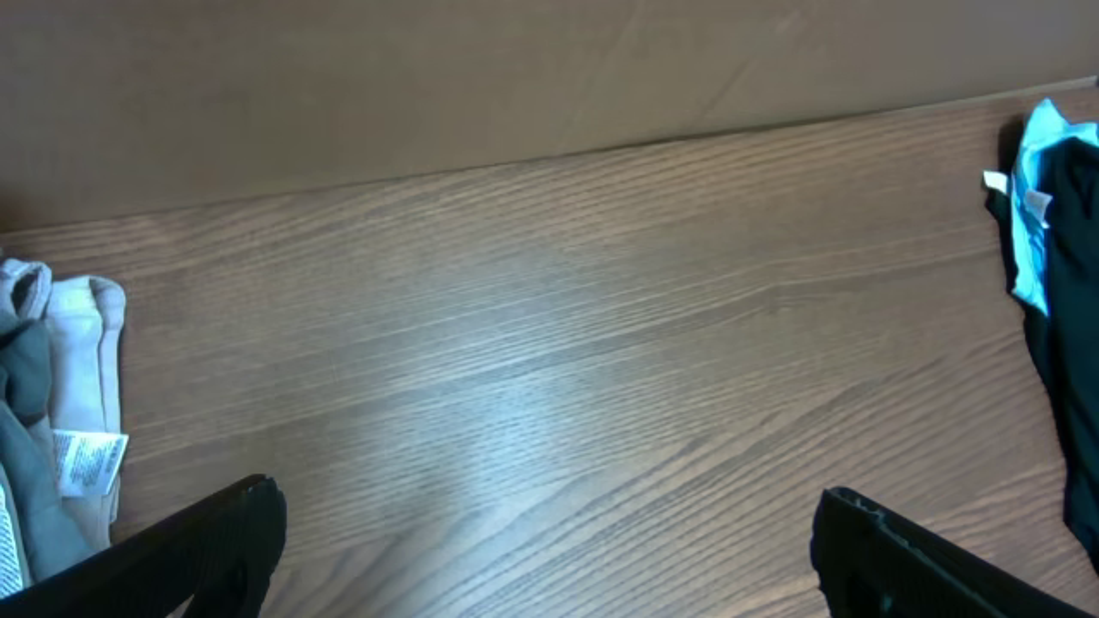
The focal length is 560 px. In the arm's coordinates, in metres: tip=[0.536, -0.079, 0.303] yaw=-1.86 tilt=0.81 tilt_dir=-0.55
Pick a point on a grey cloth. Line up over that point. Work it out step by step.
Grey cloth: at (55, 546)
Going straight down, the gripper lands at: (431, 496)
Offset right in the picture ≈ -0.175 m
Offset up in the picture ≈ -0.023 m
Picture right, in the arm's axes = (cos(yaw), sin(yaw)) = (cos(-1.86), sin(-1.86)) = (-0.285, -0.958)
Picture up, in the arm's axes = (-sin(yaw), cos(yaw)) = (0.958, -0.285)
Move = offset right · picture right + offset up · picture up = -0.175 · (-0.285, -0.958) + (-0.023) · (0.958, -0.285) = (0.028, 0.174) m
Target = tip + move = (0.536, -0.079) + (0.028, 0.174) = (0.564, 0.095) m
Distance to move = √(0.028² + 0.174²) = 0.176 m
Lined up before moving (within 0.02 m)? 0.176 ≥ 0.02, so no
